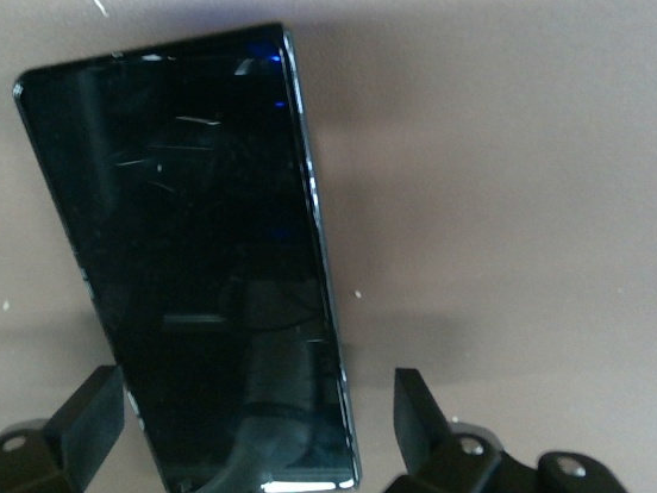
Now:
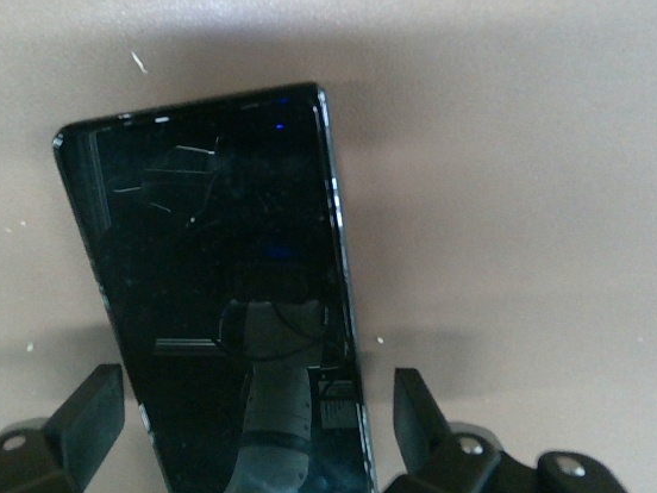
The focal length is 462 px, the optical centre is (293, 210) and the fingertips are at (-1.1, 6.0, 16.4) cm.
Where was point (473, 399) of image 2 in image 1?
[468, 386]
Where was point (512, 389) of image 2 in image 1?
[508, 375]
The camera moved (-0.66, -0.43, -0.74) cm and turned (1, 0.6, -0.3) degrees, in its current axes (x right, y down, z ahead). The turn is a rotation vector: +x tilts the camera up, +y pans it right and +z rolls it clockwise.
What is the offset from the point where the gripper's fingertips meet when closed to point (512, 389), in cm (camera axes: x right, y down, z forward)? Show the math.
In image 1: (508, 375)
Lens distortion: small
Without the rotation = (508, 375) rotated by (-1, -0.6, 0.3) degrees = (503, 384)
Shift in x = 503 - 512 = -9 px, too small to triangulate
Depth by eye ≈ 16.2 cm
Right of the camera ≈ 7.8 cm
Down from the camera ≈ 6.4 cm
From the fingertips = (right, down, depth) - fingertips = (7.8, 6.4, 16.2) - (-1.1, 6.0, 16.4) = (8.9, 0.4, -0.2) cm
Between the fingers? no
